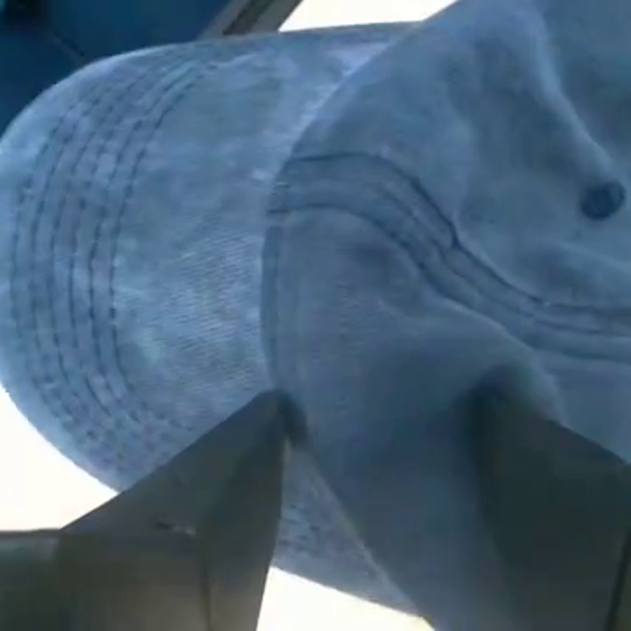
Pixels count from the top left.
Sideways direction to move the gripper toward the brim near 170,263?
Answer:
left
Work out the camera-relative left/right, up/down and forward/back move that takes the dark blue denim hat near 479,209 to the spot where the brim near 170,263 is.
Answer:
left by 5.7 centimeters; down by 0.9 centimeters; forward by 0.6 centimeters
